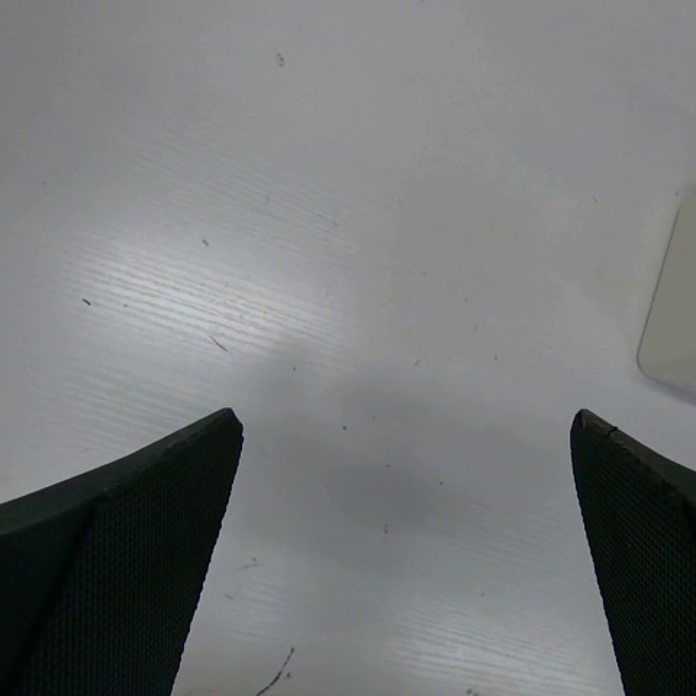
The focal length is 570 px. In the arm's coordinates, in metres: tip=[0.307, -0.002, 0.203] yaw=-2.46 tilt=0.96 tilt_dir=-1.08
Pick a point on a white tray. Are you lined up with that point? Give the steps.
White tray: pixel (686, 305)
Going straight down, the gripper lands at: (330, 396)
Gap right in the image ~ 0.205 m
Gap up in the image ~ 0.057 m
Image right, in the arm's axes = (cos(yaw), sin(yaw)) = (cos(-2.46), sin(-2.46)) = (-0.777, -0.630)
Image up, in the arm's axes = (-sin(yaw), cos(yaw)) = (0.630, -0.777)
Move = gap right * image right + gap up * image up = 0.205 * (-0.777, -0.630) + 0.057 * (0.630, -0.777) = (-0.123, -0.173) m
Target = tip + move = (0.307, -0.002) + (-0.123, -0.173) = (0.184, -0.175) m
Length of the move = sqrt((-0.123)**2 + (-0.173)**2) = 0.212 m
Lined up (within 0.02 m)? 0.212 >= 0.02, so no
